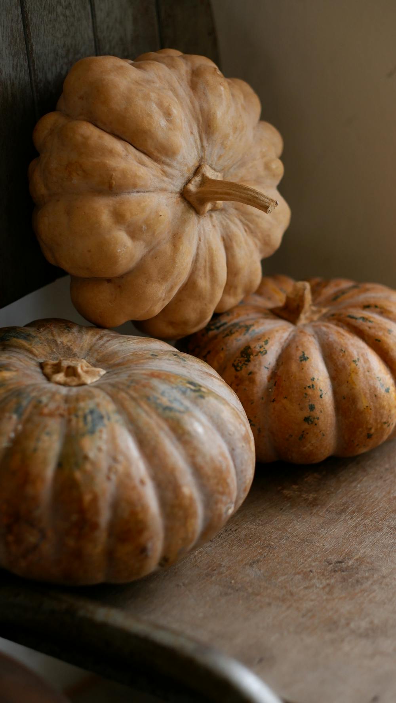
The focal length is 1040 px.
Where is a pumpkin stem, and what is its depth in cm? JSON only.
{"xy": [221, 190], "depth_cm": 83.5}
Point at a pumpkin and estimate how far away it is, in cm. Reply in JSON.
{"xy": [156, 190], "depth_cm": 81.7}
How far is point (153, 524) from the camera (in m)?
0.697
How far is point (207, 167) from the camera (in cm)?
84.9
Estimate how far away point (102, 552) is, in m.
0.690
